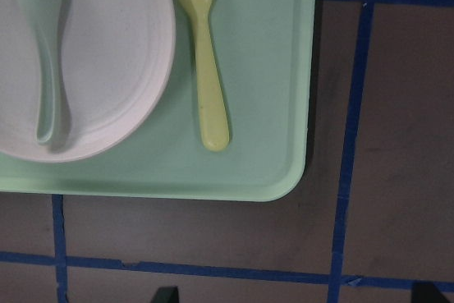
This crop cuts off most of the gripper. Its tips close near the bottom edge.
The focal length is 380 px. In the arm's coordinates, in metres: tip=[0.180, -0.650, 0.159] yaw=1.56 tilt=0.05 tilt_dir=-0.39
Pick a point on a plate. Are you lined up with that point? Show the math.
Plate: at (117, 25)
Going straight down, the gripper lands at: (283, 196)
Error right in the image ≈ -0.123 m
Error up in the image ≈ 0.139 m
Image right, in the arm's axes = (cos(yaw), sin(yaw)) = (cos(1.56), sin(1.56)) = (0.011, 1.000)
Image up, in the arm's axes = (-sin(yaw), cos(yaw)) = (-1.000, 0.011)
Move = error right * image right + error up * image up = -0.123 * (0.011, 1.000) + 0.139 * (-1.000, 0.011) = (-0.140, -0.121) m
New position = tip + move = (0.180, -0.650) + (-0.140, -0.121) = (0.040, -0.771) m
Length of the move = sqrt((-0.140)^2 + (-0.121)^2) = 0.185 m
Lined up (within 0.02 m)? 0.185 >= 0.02, so no
